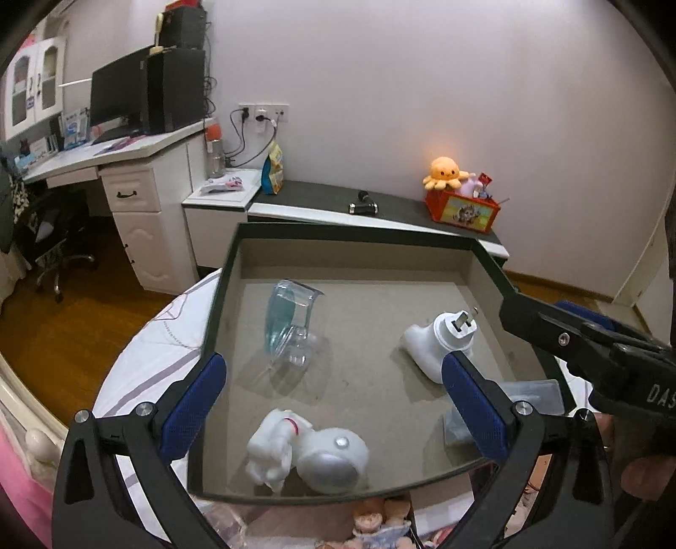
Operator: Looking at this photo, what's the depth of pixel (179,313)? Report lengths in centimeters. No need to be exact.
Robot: 22 cm
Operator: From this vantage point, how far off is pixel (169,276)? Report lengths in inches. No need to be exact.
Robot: 40 in
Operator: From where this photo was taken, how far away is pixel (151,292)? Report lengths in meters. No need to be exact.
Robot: 1.09 m
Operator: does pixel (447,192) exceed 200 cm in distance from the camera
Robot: no
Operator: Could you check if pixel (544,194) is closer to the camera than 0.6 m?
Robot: no
